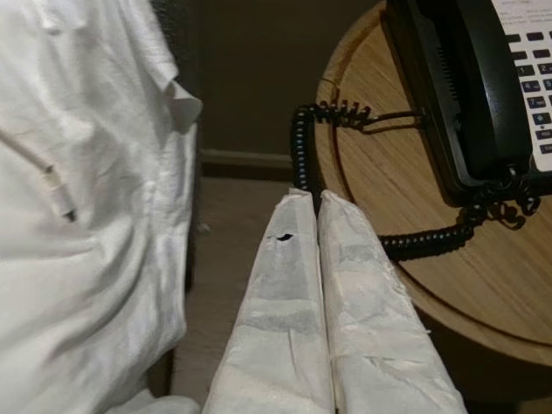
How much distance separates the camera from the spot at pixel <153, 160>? About 452 millimetres from the camera.
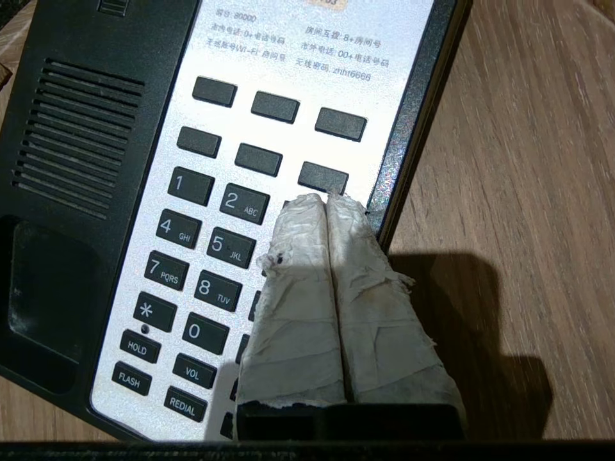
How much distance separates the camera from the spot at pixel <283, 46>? About 124 millimetres from the camera.
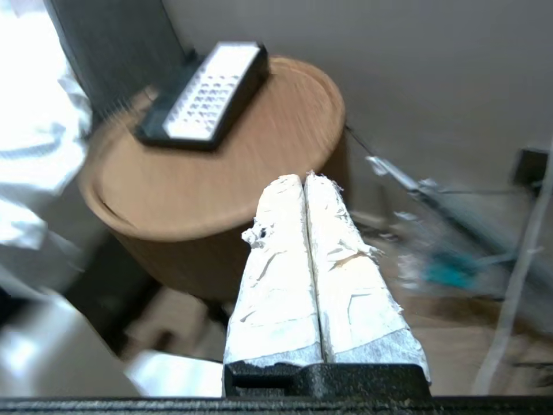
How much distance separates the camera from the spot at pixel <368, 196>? About 978 millimetres from the camera.
